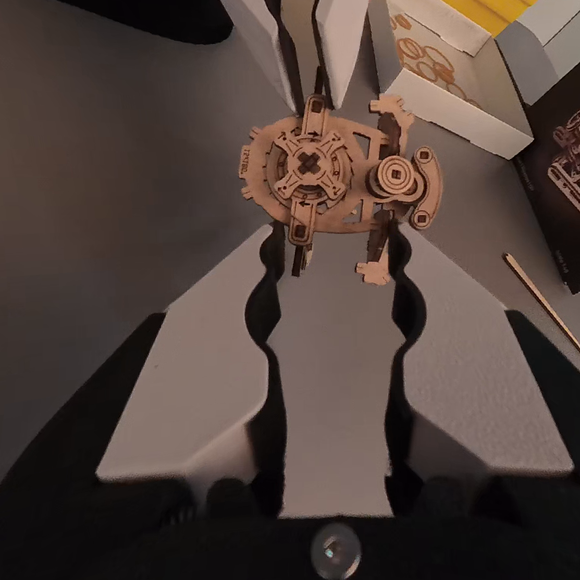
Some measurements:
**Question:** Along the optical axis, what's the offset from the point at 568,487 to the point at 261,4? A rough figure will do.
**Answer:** about 8cm

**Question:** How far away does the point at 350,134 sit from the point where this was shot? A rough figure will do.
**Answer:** about 15cm

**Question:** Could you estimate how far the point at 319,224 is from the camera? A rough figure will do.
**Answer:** about 15cm

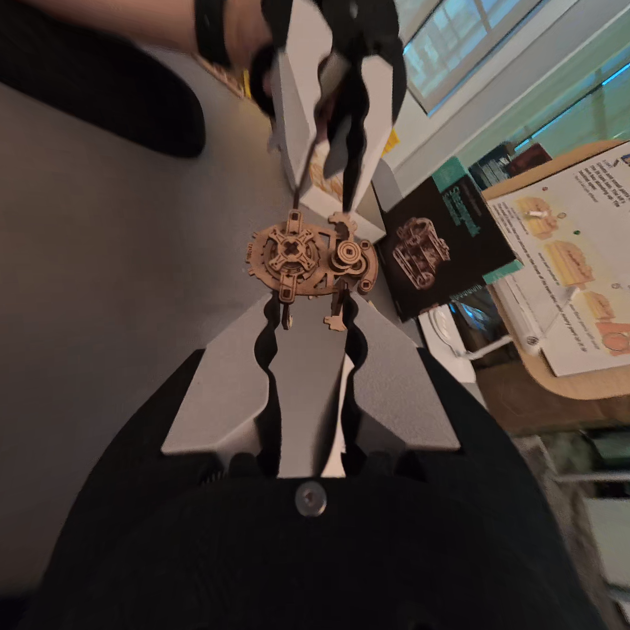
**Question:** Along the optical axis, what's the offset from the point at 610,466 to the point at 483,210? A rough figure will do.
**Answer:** about -363cm

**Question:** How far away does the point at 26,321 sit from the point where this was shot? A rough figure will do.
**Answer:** about 14cm

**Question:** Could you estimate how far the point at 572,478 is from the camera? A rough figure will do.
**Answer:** about 277cm

